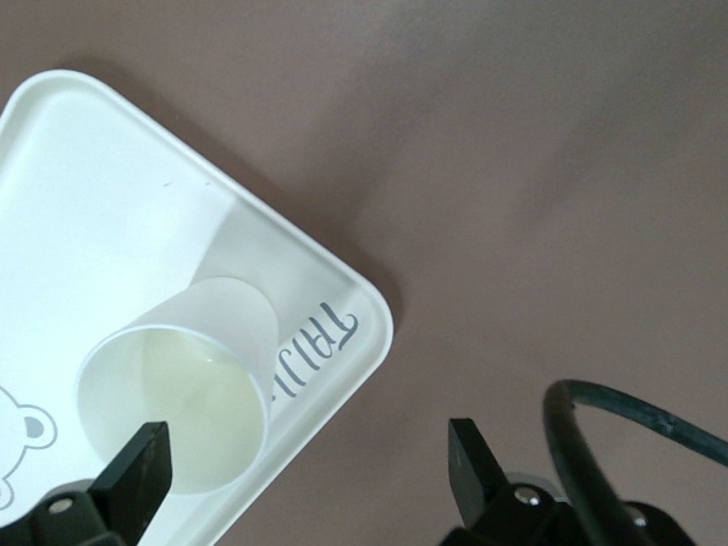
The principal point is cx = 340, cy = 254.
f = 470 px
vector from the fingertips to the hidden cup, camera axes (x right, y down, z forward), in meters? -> (-0.079, -0.007, 0.043)
